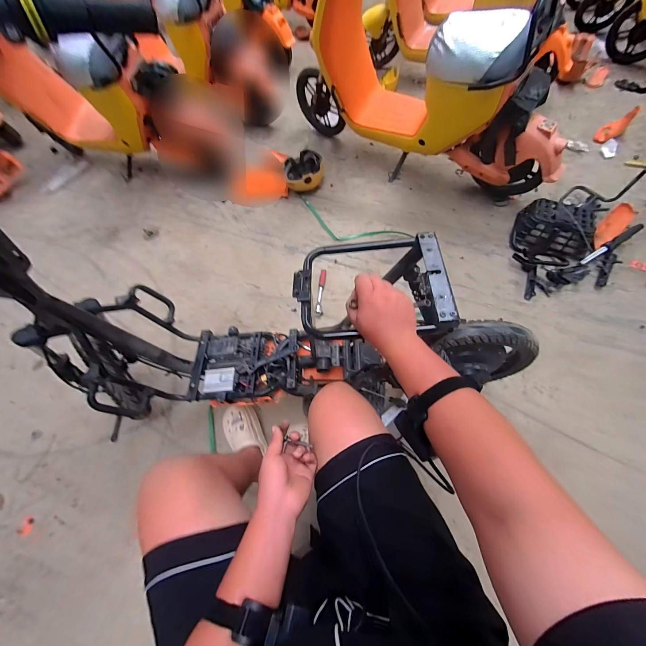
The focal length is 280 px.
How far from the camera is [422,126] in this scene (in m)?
1.397

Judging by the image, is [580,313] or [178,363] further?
[580,313]

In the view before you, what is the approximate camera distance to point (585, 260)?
1268 millimetres

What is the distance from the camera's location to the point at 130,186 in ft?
5.930

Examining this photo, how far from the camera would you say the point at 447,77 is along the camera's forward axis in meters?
1.112

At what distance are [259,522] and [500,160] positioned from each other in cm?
162.7

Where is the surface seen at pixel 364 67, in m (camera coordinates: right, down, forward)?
(0.208, -1.281, 1.425)

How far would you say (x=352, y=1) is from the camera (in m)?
1.223

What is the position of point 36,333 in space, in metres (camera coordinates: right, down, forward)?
(-0.640, 0.023, 0.633)

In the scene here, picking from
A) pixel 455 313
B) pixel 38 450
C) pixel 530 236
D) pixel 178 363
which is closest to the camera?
pixel 455 313

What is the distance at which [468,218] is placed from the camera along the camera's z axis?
148.7cm

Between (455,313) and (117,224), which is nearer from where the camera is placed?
(455,313)

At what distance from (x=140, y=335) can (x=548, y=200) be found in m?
1.955

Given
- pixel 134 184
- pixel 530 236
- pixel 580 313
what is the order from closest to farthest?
pixel 580 313, pixel 530 236, pixel 134 184

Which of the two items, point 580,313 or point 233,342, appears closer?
point 233,342

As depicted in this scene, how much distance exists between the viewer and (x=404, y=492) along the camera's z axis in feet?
1.545

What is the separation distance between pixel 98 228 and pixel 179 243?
538mm

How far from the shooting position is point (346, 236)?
1.483 metres

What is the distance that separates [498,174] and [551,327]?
0.750 m

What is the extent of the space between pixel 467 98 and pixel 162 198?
1.650 m

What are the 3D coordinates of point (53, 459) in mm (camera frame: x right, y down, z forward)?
(-938, 473, 986)

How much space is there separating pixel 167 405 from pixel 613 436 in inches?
62.48

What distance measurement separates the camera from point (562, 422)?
100.0 centimetres
